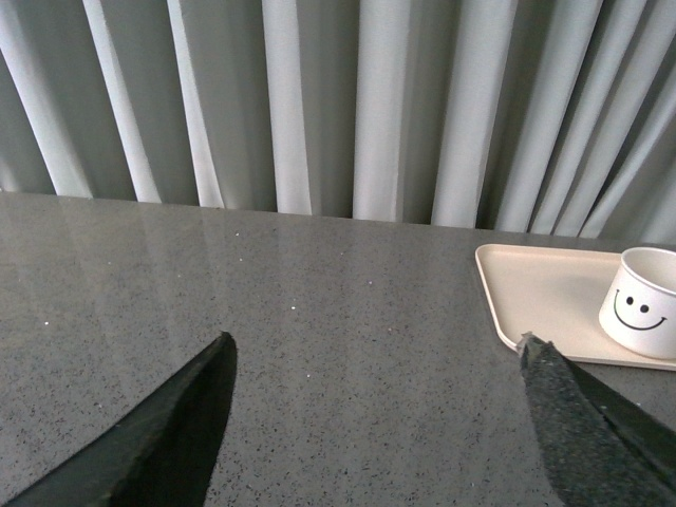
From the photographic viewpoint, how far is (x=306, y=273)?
56.1 centimetres

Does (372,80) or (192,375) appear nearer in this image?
(192,375)

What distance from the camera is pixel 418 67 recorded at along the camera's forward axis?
1.879 feet

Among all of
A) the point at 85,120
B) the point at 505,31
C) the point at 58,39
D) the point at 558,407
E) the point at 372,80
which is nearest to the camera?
the point at 558,407

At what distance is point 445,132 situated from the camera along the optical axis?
62.0 centimetres

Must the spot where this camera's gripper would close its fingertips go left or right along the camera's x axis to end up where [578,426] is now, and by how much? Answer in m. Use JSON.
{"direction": "right", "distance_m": 0.037}

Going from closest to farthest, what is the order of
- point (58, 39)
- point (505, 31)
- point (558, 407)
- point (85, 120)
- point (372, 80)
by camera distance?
point (558, 407)
point (505, 31)
point (372, 80)
point (58, 39)
point (85, 120)

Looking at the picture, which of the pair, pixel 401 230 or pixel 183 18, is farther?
pixel 401 230

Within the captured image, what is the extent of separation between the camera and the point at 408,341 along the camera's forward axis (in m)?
0.449

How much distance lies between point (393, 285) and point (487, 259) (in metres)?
0.159

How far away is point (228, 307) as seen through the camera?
49.3 centimetres

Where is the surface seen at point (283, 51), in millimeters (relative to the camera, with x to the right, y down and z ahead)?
(-71, -277, 557)

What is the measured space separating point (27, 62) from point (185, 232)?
13.15 inches

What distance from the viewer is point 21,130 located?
713mm

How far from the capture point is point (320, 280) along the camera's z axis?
0.547 m

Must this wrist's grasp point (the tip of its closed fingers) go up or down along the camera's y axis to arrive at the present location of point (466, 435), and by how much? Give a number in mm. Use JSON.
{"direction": "down", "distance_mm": 126}

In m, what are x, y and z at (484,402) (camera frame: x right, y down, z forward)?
(0.134, 0.130, 0.382)

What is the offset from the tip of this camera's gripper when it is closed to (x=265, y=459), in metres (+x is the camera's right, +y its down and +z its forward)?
(-0.065, 0.136, 0.227)

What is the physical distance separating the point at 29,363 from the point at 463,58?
0.611 meters

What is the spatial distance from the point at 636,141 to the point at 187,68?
2.062ft

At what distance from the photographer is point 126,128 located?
65.3cm

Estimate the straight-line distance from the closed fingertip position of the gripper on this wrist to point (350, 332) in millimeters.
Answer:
363

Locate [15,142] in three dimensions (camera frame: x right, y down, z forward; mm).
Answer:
(-558, -204, 723)

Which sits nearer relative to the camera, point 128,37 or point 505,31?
point 505,31

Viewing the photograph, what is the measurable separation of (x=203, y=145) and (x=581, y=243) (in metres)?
0.605

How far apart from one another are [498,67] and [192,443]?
59.0 centimetres

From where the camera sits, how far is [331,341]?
1.469ft
